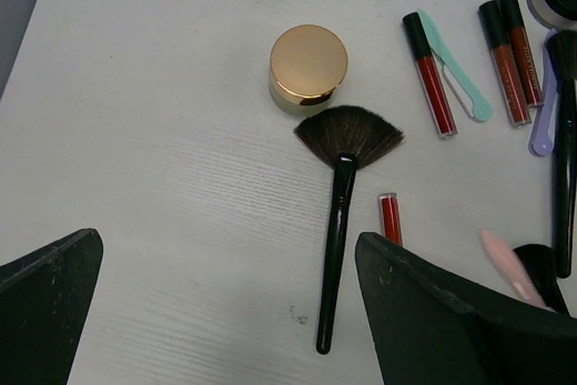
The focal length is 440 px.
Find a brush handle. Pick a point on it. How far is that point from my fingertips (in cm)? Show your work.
Where the fingertips would meet: at (227, 239), depth ~ 14.9 cm
Brush handle: at (345, 166), depth ~ 32.7 cm
Forward = object depth - fingertip depth = 32.7 - 14.9 = 17.8 cm
Right of the fingertips ~ 8.2 cm
Down from the fingertips ~ -3.5 cm
Distance = sqrt(forward**2 + right**2 + down**2) = sqrt(17.8**2 + 8.2**2 + (-3.5)**2) = 19.9 cm
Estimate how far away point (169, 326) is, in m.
0.326
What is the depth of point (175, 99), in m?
0.351
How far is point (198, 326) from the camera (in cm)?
32.5
